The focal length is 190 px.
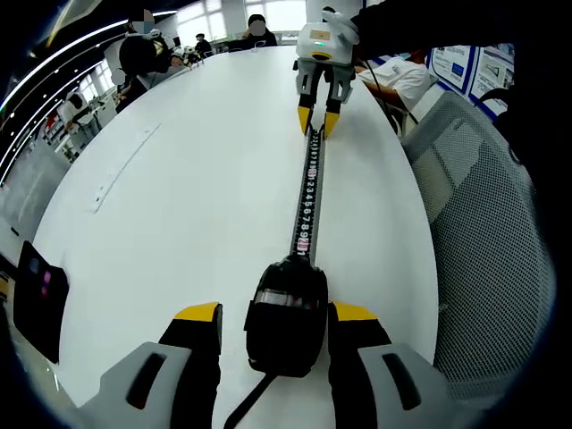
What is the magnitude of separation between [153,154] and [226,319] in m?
0.363

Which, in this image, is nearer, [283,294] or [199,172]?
[283,294]

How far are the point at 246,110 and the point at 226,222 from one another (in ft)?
0.975

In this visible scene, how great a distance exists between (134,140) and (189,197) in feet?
1.202

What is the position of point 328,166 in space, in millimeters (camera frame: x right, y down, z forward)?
(68, -74, 264)

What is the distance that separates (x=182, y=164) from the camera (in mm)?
290

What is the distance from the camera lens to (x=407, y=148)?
290 millimetres

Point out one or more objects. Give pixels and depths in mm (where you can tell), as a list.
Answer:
- grey mesh chair [483, 206]
- case [286, 315]: 81 mm

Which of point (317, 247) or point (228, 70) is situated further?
point (228, 70)

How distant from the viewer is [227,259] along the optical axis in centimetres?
19.7

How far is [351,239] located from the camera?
20.5 cm

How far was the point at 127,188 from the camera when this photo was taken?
276mm

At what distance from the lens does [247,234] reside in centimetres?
21.2

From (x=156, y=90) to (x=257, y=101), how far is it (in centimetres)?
82.6

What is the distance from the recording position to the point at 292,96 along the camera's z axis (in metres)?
0.413

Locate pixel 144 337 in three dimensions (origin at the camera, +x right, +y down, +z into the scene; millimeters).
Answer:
(-160, 140, 143)

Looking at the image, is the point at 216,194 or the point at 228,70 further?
the point at 228,70

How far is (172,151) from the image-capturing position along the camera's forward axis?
317mm
